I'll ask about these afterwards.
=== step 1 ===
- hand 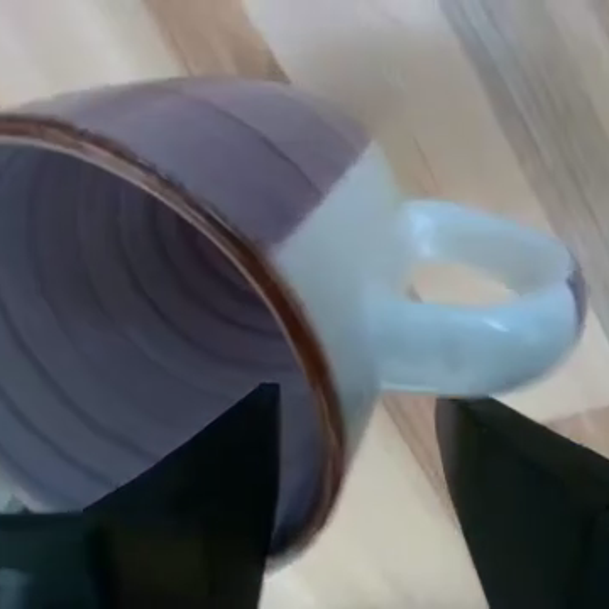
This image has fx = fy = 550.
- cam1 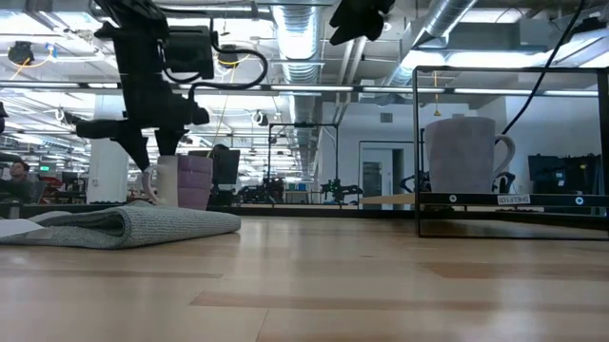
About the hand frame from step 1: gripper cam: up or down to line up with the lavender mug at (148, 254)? up
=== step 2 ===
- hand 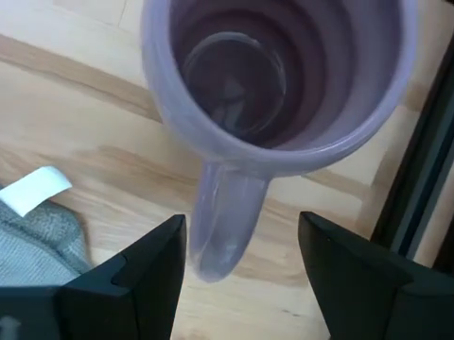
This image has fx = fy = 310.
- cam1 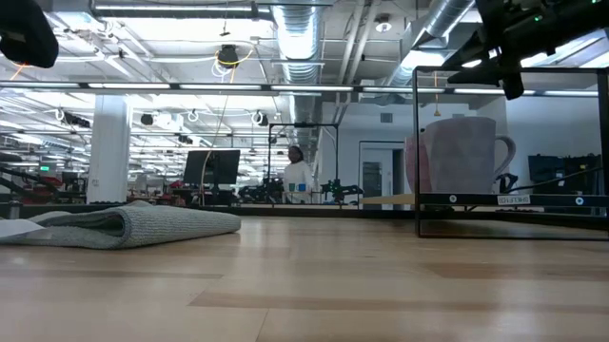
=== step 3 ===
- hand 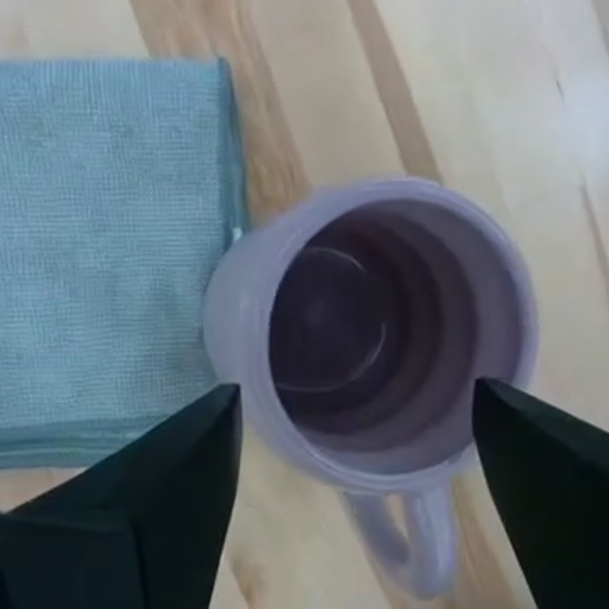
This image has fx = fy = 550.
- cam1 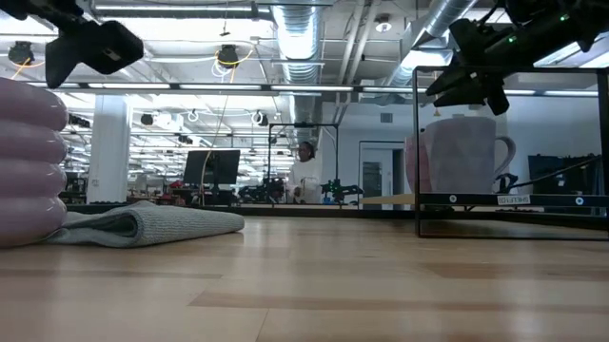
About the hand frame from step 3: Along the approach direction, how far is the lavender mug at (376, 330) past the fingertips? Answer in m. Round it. 0.12 m
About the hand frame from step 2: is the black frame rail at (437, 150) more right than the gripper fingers yep
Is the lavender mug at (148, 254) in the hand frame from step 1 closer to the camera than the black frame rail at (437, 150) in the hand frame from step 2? yep
